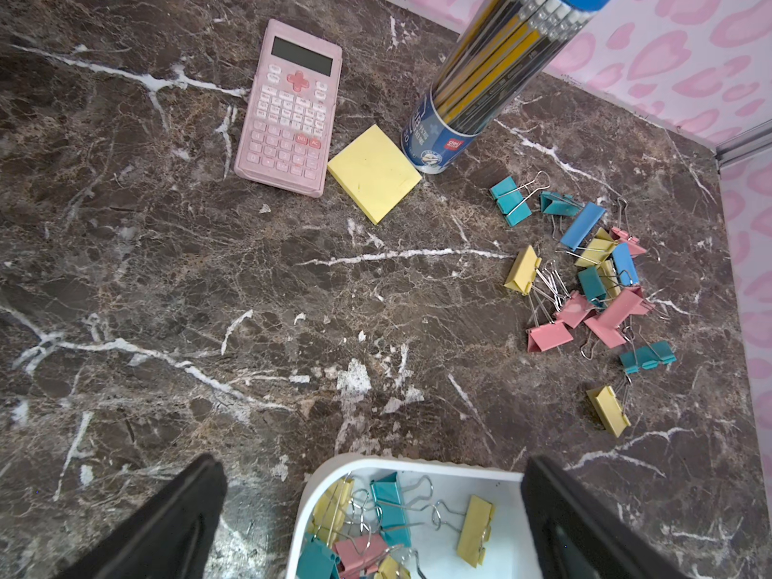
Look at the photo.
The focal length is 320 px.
Q: Zoomed in at the top of this image and scrolling down, which of the teal clip at (314, 559) or the pink clip at (545, 336) comes into view first?
A: the pink clip
Q: A helper must lay a rope straight from the camera to one object. Which requires the shortest rope, the pink clip at (545, 336) or the teal clip at (314, 559)?
A: the teal clip
Q: Numbering the items starting from the image's left edge, which gets number 1, the pink calculator or the pink clip at (545, 336)?
A: the pink calculator
Q: If this image were shown on a transparent display and viewed from its front, is the pink clip at (545, 336) to the right or left of the pink calculator?
A: right
